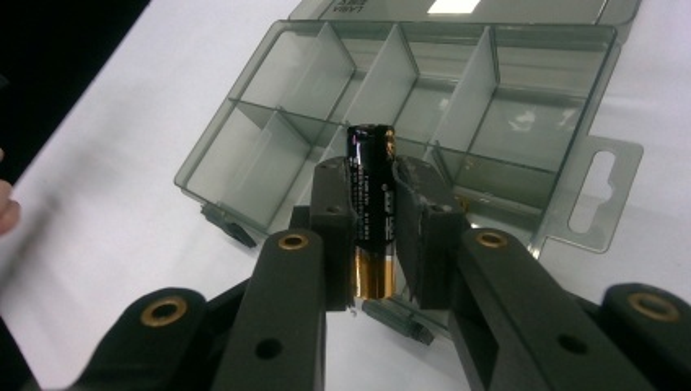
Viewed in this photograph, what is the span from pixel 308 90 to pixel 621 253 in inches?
6.89

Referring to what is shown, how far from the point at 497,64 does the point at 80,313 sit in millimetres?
335

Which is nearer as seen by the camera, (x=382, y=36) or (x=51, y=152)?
(x=382, y=36)

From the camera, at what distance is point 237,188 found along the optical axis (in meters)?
0.195

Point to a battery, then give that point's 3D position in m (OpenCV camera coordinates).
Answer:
(372, 209), at (0.007, 0.004, 0.091)

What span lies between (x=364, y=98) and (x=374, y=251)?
10.8 centimetres

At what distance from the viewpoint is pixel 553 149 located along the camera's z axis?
0.165 m

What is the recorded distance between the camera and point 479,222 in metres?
0.167

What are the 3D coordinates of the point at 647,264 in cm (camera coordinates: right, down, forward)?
(11.5, 2.6, 13.4)

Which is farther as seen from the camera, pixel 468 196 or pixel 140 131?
pixel 140 131

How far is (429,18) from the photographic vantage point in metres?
0.236

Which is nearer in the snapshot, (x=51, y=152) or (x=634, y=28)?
(x=634, y=28)

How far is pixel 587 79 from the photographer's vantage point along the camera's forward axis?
0.547 ft

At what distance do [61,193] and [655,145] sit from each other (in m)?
0.475

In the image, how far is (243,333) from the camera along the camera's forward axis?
52 mm

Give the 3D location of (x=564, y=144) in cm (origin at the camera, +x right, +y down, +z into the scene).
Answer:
(10.2, -2.4, 16.4)

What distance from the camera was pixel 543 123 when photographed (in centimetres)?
17.2

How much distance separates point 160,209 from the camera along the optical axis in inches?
11.00
